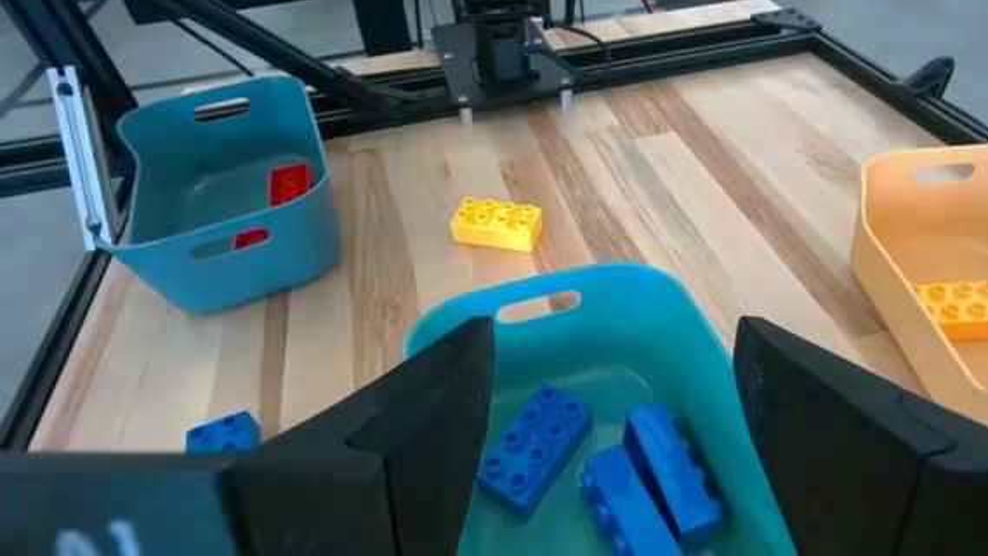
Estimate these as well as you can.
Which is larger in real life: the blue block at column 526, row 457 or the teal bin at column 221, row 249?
The teal bin.
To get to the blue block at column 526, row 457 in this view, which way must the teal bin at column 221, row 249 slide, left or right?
Right.
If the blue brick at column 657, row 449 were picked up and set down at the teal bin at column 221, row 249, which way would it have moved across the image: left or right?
Left.
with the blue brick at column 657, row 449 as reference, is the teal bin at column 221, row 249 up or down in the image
Up.
